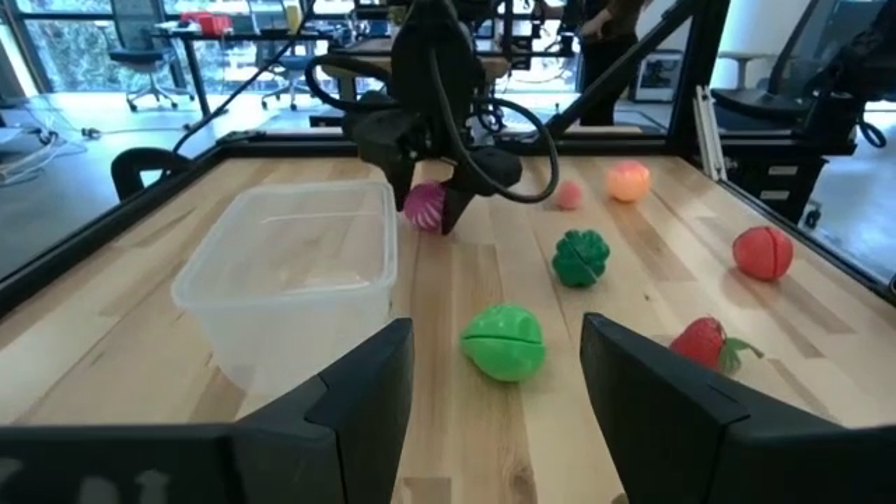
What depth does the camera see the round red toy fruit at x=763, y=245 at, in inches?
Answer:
Its depth is about 15.7 in.
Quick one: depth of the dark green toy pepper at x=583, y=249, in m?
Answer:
I'd say 0.381 m.
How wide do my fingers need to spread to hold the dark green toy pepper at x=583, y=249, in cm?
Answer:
Around 4.3 cm across.
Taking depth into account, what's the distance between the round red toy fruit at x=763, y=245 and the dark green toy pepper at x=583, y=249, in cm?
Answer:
Straight line: 16.7 cm.
